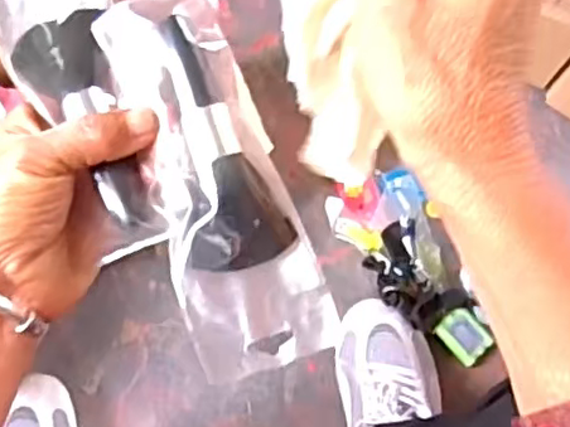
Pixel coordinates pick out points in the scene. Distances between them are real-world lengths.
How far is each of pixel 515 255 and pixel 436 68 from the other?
6.9cm

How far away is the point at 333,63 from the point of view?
26.4 cm

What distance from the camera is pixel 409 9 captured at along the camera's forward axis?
236mm

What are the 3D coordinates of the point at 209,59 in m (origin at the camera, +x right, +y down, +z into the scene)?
(-0.031, -0.064, 0.305)

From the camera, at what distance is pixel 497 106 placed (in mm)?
246

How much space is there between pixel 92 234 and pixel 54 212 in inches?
1.13

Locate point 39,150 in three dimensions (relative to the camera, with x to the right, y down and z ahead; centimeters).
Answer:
(-9.6, -2.5, 28.3)

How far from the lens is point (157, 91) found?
30.4 centimetres

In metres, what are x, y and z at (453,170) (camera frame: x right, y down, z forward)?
(0.055, -0.014, 0.252)

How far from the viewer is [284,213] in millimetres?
304

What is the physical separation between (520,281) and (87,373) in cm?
57.2

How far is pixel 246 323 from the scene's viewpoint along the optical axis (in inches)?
11.73

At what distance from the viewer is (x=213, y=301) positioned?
29.7 centimetres

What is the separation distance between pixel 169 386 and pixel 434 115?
22.39 inches

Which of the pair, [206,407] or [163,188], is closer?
[163,188]

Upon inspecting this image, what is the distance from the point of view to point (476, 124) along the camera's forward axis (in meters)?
0.246

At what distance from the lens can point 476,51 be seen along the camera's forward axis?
0.238 m

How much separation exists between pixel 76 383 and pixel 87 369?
0.017m

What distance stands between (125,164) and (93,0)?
83 millimetres
